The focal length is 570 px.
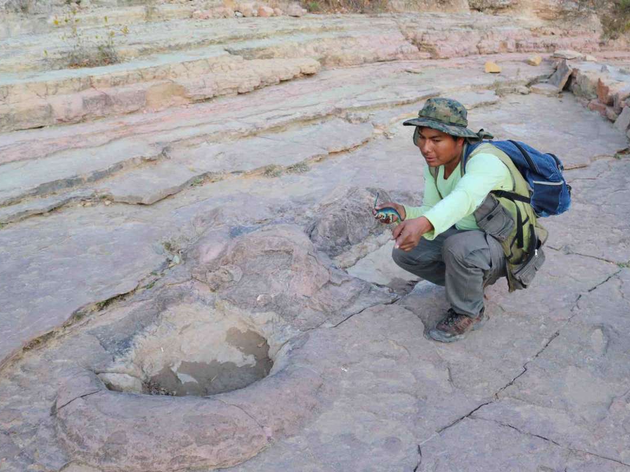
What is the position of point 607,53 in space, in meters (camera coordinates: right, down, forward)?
(5.18, -3.23, 10.10)

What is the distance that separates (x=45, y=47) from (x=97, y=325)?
195 inches

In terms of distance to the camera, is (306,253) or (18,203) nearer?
(306,253)

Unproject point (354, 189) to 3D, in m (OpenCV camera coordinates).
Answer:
(0.27, -0.31, 3.84)

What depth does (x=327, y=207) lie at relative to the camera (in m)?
3.71

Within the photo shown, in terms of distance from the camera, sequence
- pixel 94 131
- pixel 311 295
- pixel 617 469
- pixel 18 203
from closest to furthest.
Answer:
pixel 617 469 < pixel 311 295 < pixel 18 203 < pixel 94 131

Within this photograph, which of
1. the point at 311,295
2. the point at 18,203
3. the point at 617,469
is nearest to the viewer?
the point at 617,469

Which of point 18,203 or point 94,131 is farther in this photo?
point 94,131

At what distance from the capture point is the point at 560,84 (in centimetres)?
735

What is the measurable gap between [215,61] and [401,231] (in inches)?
194

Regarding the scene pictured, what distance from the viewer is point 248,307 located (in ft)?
9.35

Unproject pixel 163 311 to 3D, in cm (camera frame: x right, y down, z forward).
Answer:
(-75, 37, 282)

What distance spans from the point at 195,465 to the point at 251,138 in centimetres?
361

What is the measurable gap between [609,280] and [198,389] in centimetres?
223

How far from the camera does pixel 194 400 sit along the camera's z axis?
6.98 feet

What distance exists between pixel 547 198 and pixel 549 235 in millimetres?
1380

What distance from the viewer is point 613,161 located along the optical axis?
5073 mm

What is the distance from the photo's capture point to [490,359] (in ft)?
8.18

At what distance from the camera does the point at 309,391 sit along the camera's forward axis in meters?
2.23

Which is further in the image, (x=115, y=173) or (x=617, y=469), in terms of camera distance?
(x=115, y=173)

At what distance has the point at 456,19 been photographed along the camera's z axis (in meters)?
9.75

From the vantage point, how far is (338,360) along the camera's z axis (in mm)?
2460

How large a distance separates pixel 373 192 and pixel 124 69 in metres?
3.32
